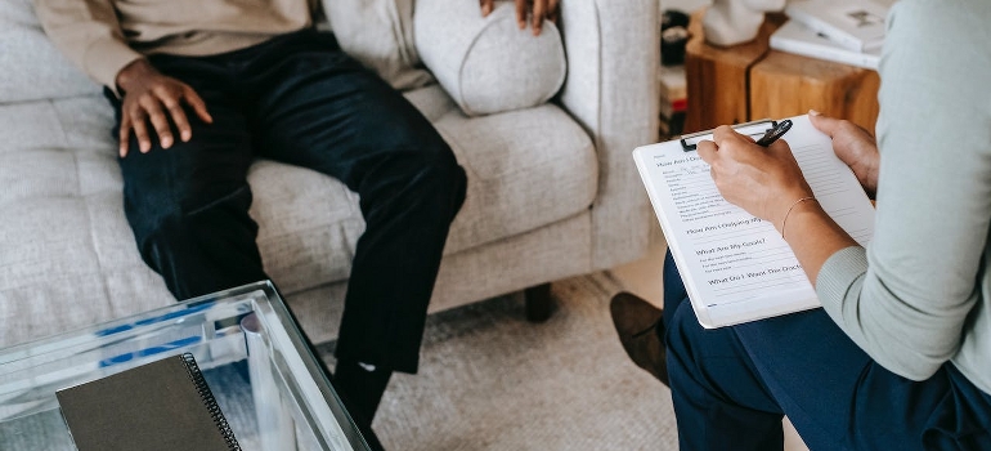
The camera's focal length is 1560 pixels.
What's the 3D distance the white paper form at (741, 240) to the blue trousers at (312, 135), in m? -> 0.80 metres
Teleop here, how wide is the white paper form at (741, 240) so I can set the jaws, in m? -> 0.22 metres
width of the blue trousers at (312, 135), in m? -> 0.34 metres
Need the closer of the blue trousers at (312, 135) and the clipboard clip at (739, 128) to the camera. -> the clipboard clip
